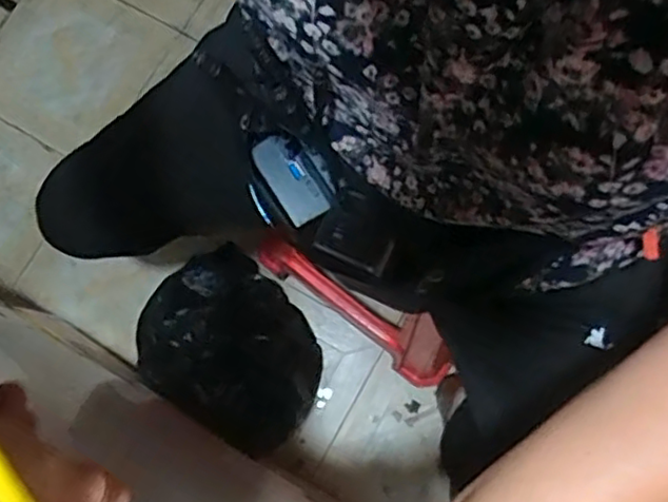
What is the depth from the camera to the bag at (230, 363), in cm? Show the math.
Opposite edges: (157, 288), (308, 415)
Physical span parallel to the image plane ≈ 30.5 cm
Apparent span = √((308 − 157)² + (415 − 288)²) = 197 px
Focal length ≈ 670 px
Distance = focal length × physical span ÷ apparent span = 670 × 30.5 ÷ 197 = 103.7 cm
